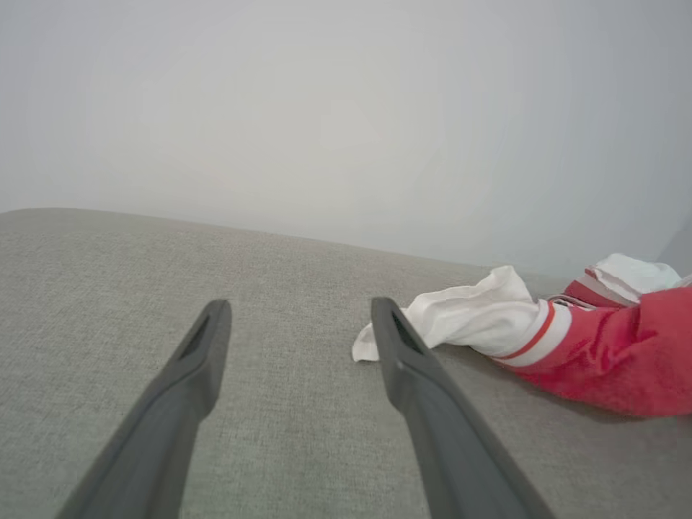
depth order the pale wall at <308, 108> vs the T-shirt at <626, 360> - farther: The pale wall.
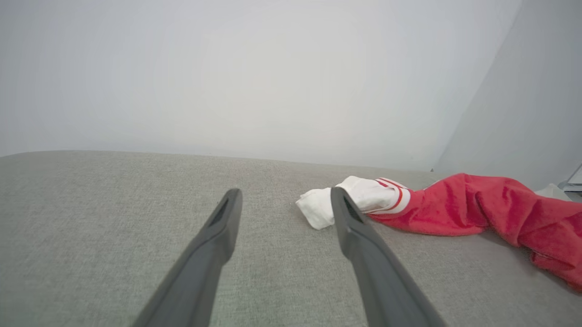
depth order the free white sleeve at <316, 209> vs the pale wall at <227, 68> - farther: The pale wall.
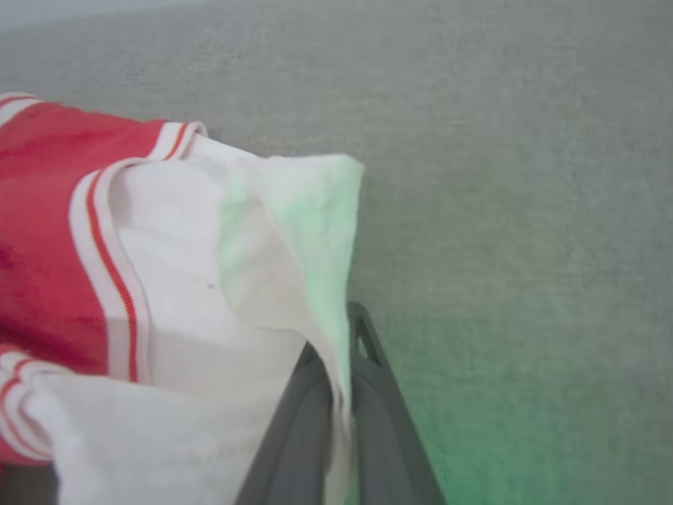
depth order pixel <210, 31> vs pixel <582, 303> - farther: Pixel <210, 31>.
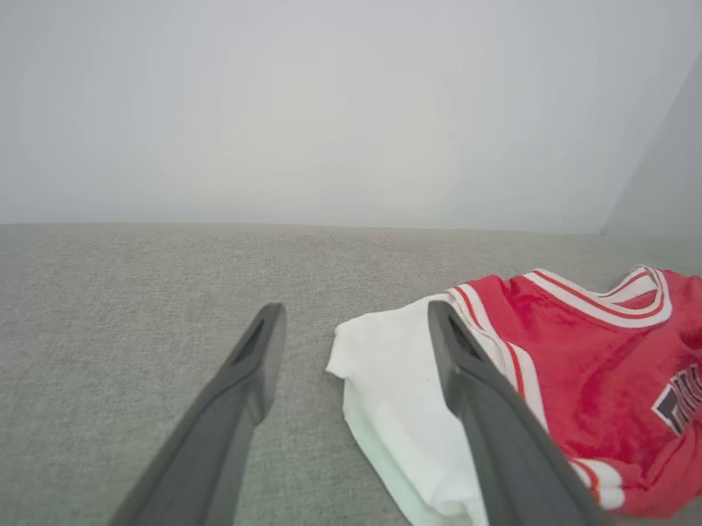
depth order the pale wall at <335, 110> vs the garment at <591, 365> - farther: The pale wall.
